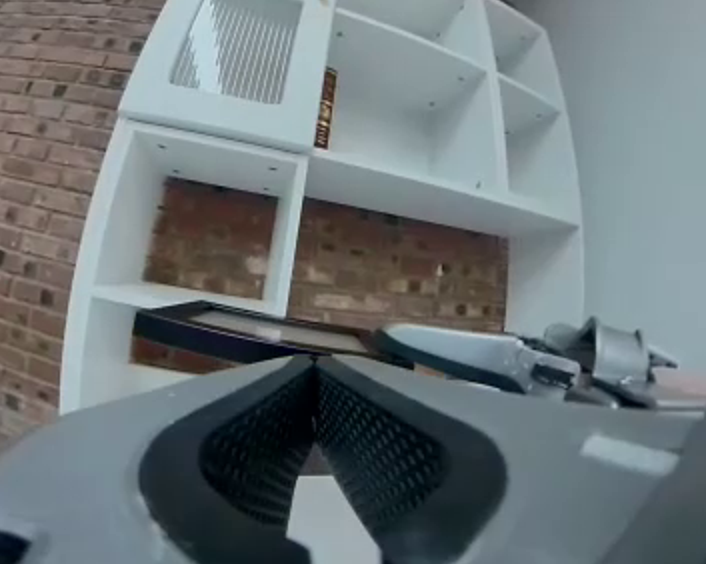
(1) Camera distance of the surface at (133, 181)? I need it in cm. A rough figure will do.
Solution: Approximately 37 centimetres
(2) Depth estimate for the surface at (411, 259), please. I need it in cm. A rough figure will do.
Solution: Approximately 84 centimetres
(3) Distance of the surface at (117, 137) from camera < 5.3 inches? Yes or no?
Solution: No
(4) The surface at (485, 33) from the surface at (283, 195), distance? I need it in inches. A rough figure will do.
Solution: Approximately 26 inches
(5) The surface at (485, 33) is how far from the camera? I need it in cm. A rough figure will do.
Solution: Approximately 58 centimetres
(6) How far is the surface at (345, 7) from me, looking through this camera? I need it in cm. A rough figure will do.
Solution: Approximately 64 centimetres
